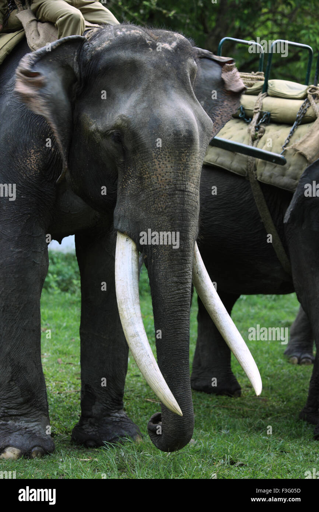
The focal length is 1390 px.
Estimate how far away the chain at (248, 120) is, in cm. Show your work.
Edge pixels: (238, 115), (269, 122)
Physical size ≈ 24.2 cm
Apparent size = √((269 − 238)² + (122 − 115)²) = 32 px
Distance = focal length × physical size / apparent size = 1390 × 24.2 / 32 = 1051.2 cm
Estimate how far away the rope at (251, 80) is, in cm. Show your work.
Edge pixels: (240, 77), (264, 76)
Physical size ≈ 20.1 cm
Apparent size = √((264 − 240)² + (77 − 76)²) = 24 px
Distance = focal length × physical size / apparent size = 1390 × 20.1 / 24 = 1164.1 cm
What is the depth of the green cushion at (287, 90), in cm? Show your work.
Edge pixels: (267, 87), (306, 92)
Physical size ≈ 30.8 cm
Apparent size = √((306 − 267)² + (92 − 87)²) = 39 px
Distance = focal length × physical size / apparent size = 1390 × 30.8 / 39 = 1097.7 cm
